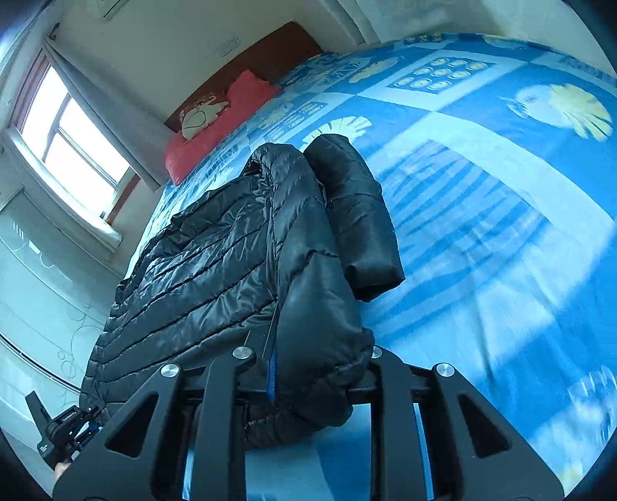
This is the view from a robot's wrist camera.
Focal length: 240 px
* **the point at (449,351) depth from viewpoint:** 9.7 cm.
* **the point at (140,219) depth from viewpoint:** 171.7 cm.
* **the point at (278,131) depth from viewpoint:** 49.1 cm.
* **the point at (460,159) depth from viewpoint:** 15.7 cm.
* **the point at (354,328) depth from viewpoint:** 7.3 cm.
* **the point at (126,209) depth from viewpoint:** 163.0 cm.
